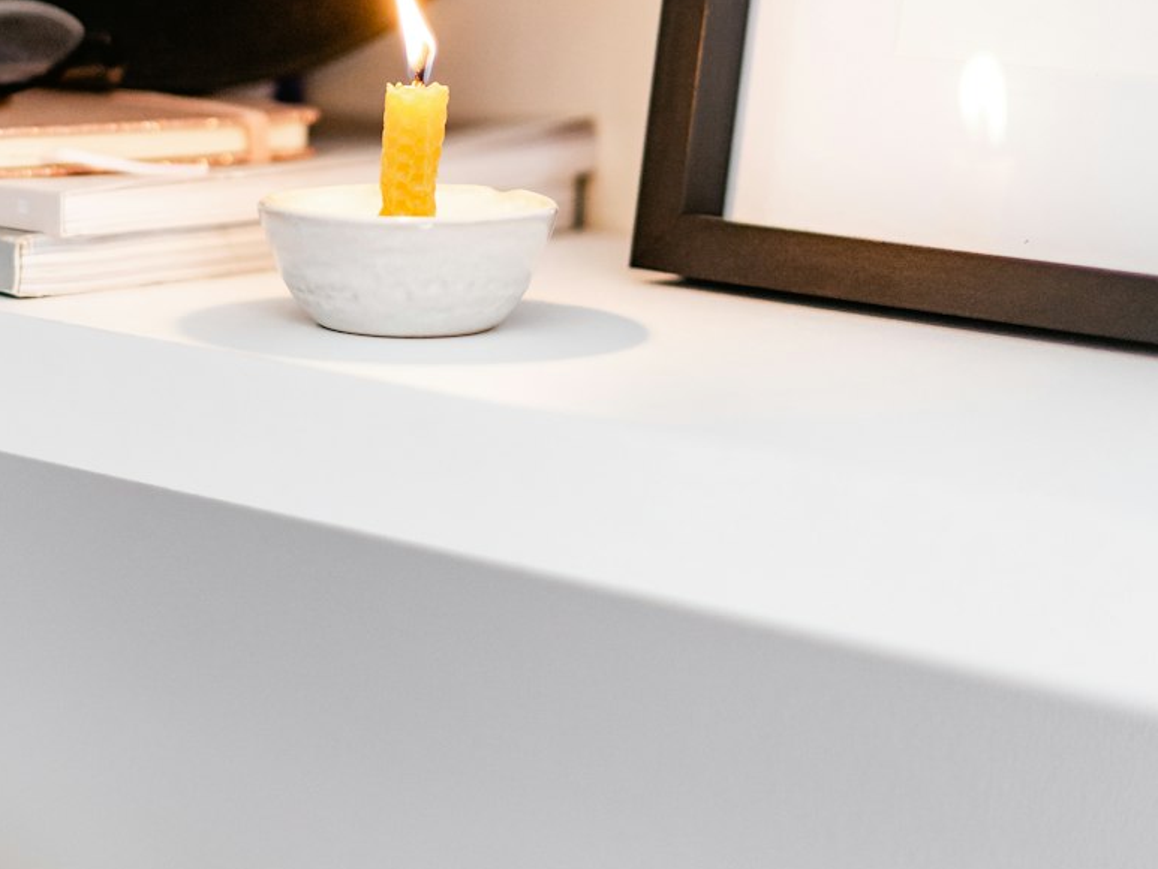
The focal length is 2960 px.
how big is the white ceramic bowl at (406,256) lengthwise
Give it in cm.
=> 7.5
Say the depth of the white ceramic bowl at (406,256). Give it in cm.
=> 85.2
